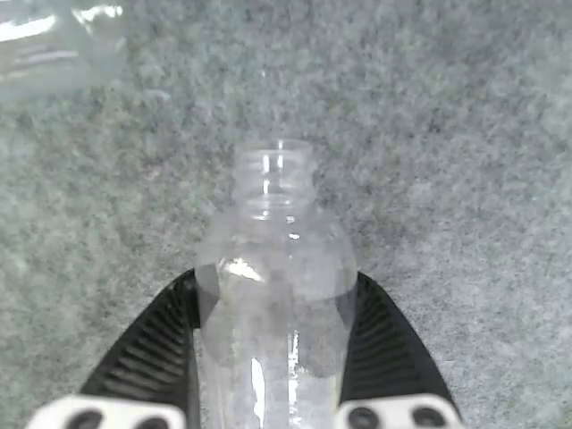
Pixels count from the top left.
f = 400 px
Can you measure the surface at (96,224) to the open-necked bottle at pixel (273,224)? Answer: around 5.7 centimetres
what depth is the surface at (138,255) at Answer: around 13.2 centimetres
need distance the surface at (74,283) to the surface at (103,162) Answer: around 4.3 centimetres
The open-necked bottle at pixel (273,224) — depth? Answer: around 11.7 centimetres
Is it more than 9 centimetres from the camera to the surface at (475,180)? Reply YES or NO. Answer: YES
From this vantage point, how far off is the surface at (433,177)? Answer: around 13.4 centimetres
